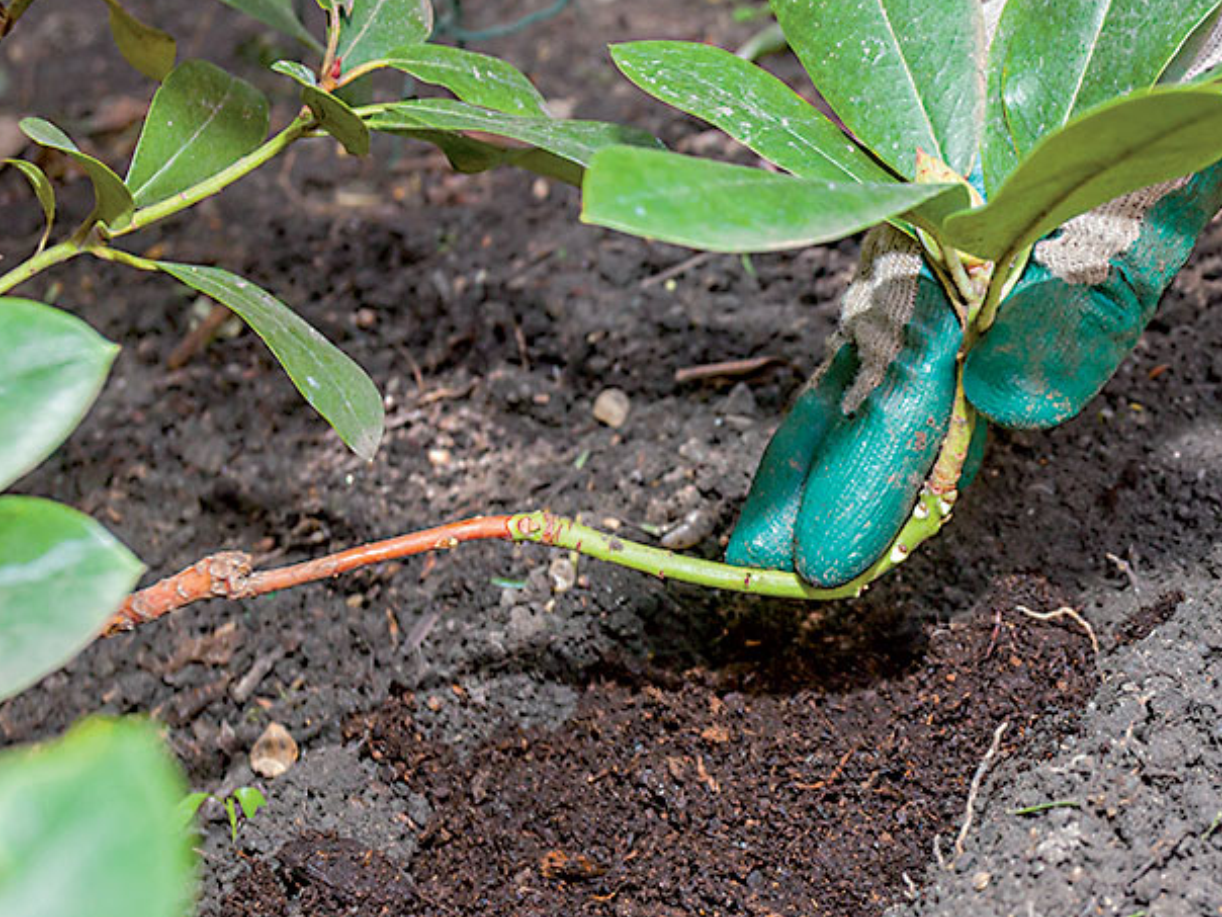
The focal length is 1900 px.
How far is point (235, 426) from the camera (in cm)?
72.1
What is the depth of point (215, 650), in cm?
63.4
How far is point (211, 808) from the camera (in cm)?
59.0
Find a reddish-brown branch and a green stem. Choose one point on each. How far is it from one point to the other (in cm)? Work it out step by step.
Reddish-brown branch: at (322, 567), depth ≈ 52.5 cm
Green stem: at (221, 177), depth ≈ 52.3 cm
Difference across the image ≈ 11.1 cm
Depth difference = 52.5 - 52.3 = 0.2 cm
Total distance = √(difference across the image² + depth difference²) = √(11.1² + 0.2²) = 11.1 cm
